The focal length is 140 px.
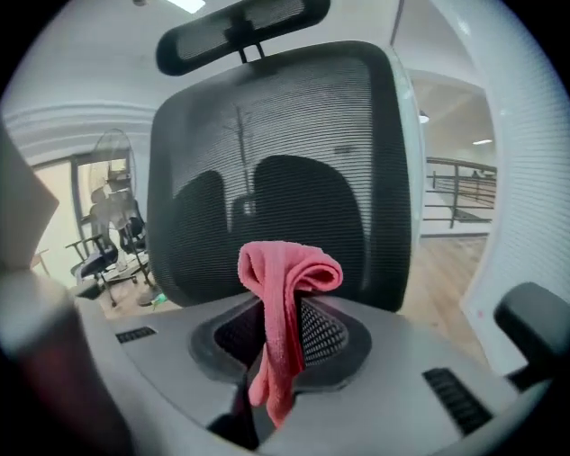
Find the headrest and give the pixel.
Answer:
[240, 35]

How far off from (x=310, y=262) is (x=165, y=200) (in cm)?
27.3

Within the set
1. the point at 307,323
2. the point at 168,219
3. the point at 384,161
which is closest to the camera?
the point at 307,323

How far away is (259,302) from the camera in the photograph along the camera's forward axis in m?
0.091

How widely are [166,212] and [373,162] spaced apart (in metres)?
0.334

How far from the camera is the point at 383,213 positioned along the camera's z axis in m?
0.138

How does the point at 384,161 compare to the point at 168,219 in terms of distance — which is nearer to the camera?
the point at 384,161

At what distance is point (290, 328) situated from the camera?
0.090 m

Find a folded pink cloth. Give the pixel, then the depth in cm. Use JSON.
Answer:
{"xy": [280, 305], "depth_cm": 8.8}

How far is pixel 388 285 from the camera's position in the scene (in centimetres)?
14.1

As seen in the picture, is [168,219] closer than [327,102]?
No

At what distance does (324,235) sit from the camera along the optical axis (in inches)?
6.17

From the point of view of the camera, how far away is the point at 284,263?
0.097 metres

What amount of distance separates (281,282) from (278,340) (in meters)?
0.048

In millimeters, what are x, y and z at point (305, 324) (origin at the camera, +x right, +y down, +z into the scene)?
(16, 74, 91)

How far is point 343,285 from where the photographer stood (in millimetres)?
146

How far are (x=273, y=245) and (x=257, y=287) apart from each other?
0.035 m

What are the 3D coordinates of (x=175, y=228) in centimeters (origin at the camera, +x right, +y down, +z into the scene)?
(-19.1, 0.1, 19.9)

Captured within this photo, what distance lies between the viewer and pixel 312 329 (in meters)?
0.083
